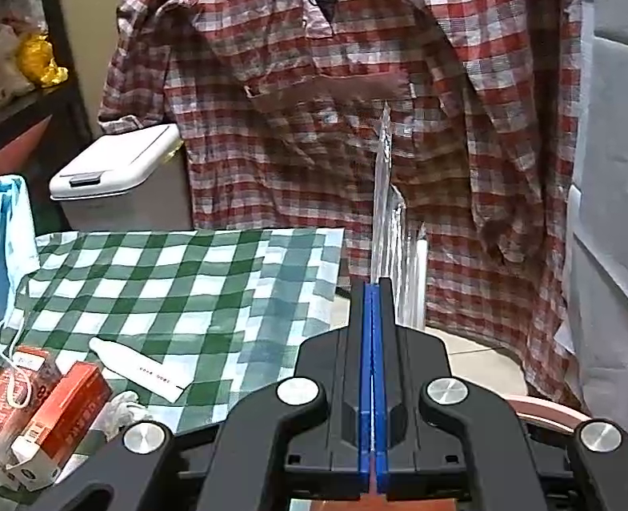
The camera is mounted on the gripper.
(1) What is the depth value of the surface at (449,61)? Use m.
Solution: around 0.507 metres
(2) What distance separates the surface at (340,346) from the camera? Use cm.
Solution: around 10.2 centimetres
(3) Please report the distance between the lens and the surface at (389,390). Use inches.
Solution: around 3.4 inches
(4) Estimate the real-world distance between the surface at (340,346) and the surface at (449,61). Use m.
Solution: around 0.491 metres
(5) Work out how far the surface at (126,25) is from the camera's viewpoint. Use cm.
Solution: around 74.1 centimetres
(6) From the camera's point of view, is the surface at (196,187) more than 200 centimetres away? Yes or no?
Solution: no
